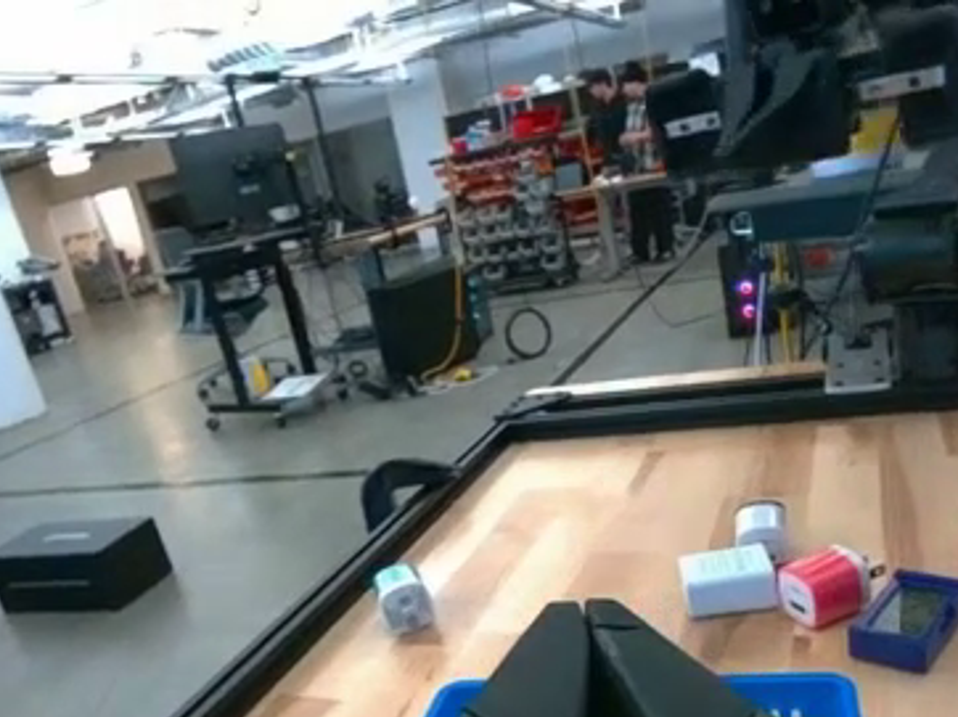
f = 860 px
Tool tip moves 30cm along its heading. Still short of the blue tray at 811,699 afterwards?
Options: No | Yes

No

Distance and direction, both horizontal and vertical, from the gripper's aim to the blue tray at 811,699?
Options: left: 9cm, then up: 12cm | left: 9cm, then down: 12cm | right: 9cm, then up: 12cm | right: 9cm, then down: 12cm

right: 9cm, then down: 12cm

